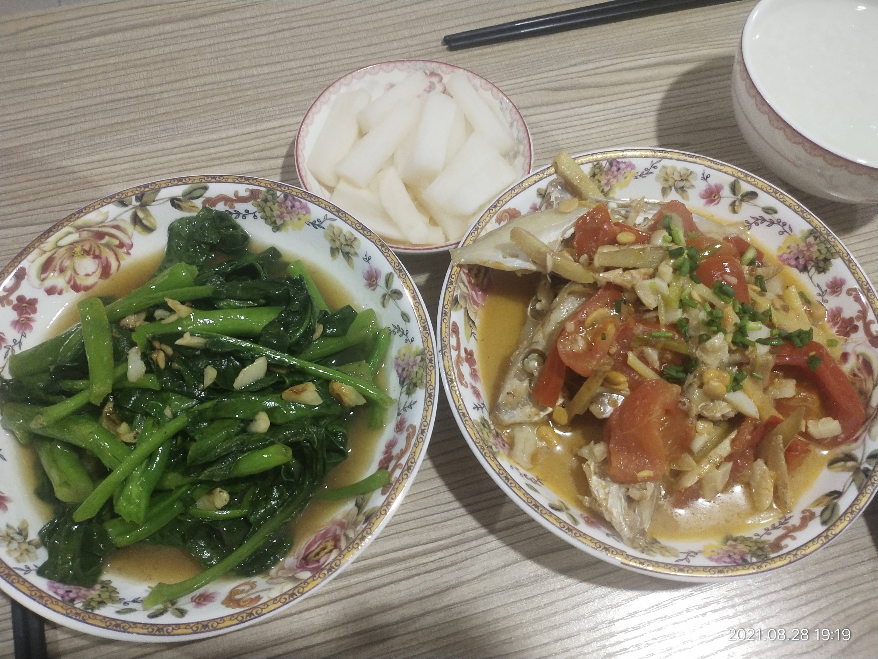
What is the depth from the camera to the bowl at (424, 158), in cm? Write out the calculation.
Edges: (294, 155), (532, 155)
Real span parallel to the image plane ≈ 11.6 cm
Span in the image = 532 − 294 = 238 px
Focal length ≈ 760 px
Distance from the camera = focal length × real span ÷ span in the image = 760 × 11.6 ÷ 238 = 37.0 cm
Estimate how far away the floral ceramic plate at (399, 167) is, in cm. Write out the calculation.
Edges: (294, 152), (531, 152)
Real span parallel to the image plane ≈ 11.6 cm
Span in the image = 531 − 294 = 237 px
Distance from the camera = focal length × real span ÷ span in the image = 760 × 11.6 ÷ 237 = 37.2 cm
